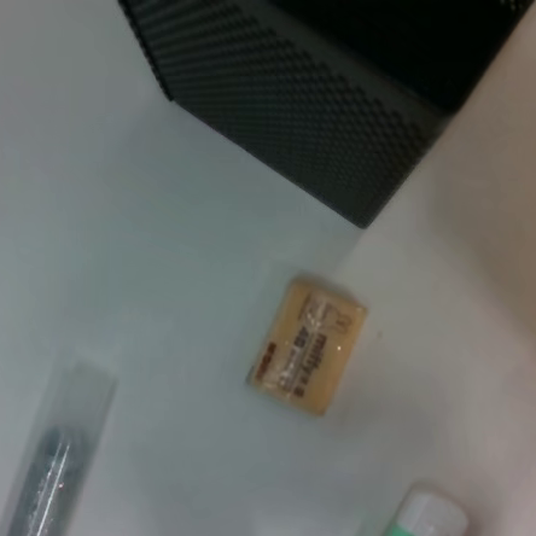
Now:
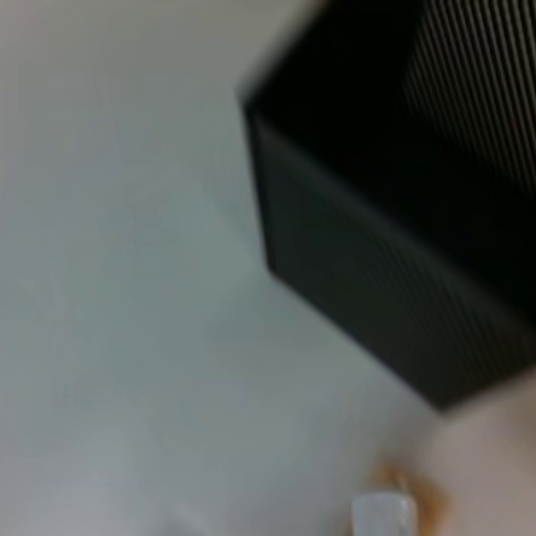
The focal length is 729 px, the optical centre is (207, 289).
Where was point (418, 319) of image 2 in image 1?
[297, 116]
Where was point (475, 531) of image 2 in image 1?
[391, 339]
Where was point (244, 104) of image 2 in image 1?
out of view
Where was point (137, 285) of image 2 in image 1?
[25, 126]
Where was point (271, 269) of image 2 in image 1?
[166, 94]
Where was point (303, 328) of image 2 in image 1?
[207, 154]
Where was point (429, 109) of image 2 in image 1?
out of view
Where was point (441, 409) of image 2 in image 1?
[352, 222]
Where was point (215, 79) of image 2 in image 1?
out of view
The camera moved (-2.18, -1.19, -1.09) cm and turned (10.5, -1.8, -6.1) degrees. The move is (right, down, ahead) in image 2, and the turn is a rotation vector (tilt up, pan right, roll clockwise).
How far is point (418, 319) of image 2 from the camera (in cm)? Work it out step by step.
In image 1: (297, 116)
Lens distortion: small
Corrected for the turn = (297, 116) rotated by (-10.5, 1.8, 6.1) degrees = (328, 263)
Disparity in x = 328 - 418 = -90 px
Pixels from centre = 328 - 207 = 121 px
Depth = (focal length * move right - pixels from centre * move ahead) / disparity = (729 * (-2.18) - 121 * (-1.09)) / (-90) = (-1589.22 - (-131.89)) / (-90) = -1457.33 / (-90) = 16.2 cm
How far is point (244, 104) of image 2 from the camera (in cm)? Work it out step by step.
In image 1: out of view, so can't triangulate
Depth by eye ≈ 13.7 cm
